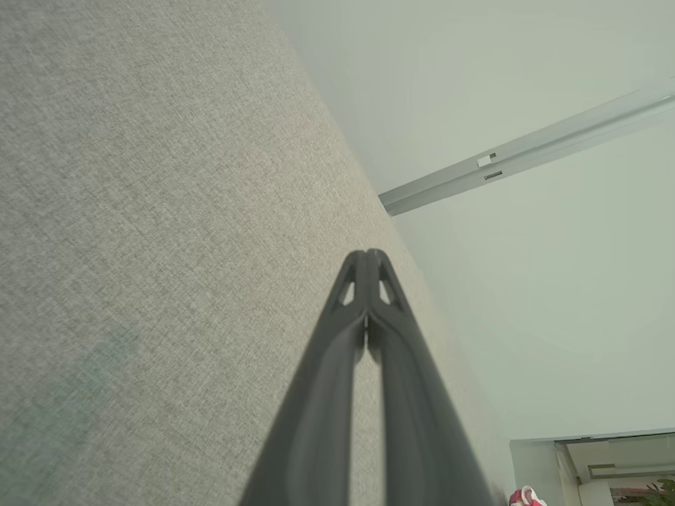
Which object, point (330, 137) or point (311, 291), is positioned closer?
point (311, 291)

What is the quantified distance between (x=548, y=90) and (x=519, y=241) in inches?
12.10

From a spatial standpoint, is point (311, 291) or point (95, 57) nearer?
point (95, 57)

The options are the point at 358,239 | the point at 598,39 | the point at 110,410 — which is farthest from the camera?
the point at 598,39

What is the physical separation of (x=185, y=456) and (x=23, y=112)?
0.15m

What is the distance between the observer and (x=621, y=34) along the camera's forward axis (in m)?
0.43

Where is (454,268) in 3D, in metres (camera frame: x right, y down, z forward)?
(0.276, 0.038, 0.796)

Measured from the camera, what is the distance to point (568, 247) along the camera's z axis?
2.231ft

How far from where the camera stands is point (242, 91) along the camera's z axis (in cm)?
23.8

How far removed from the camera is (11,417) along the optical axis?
0.10 m

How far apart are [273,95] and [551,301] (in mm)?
778

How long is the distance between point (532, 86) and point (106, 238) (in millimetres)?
611

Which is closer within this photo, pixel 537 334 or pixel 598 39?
pixel 598 39

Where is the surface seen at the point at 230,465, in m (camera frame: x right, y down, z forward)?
(-0.048, 0.096, 0.159)

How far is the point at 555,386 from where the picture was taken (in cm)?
91.6

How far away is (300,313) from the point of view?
0.22m

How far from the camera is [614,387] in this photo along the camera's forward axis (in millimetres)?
863

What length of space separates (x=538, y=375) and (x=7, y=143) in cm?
109.7

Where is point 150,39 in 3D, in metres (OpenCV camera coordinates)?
(-0.100, -0.115, 0.183)

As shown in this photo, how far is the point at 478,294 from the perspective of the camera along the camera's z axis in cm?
81.9

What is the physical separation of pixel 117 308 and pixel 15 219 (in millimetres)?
45

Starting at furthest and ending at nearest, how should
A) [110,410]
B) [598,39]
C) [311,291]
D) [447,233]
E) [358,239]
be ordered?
[447,233] → [598,39] → [358,239] → [311,291] → [110,410]

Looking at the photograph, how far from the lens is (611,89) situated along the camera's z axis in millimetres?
484
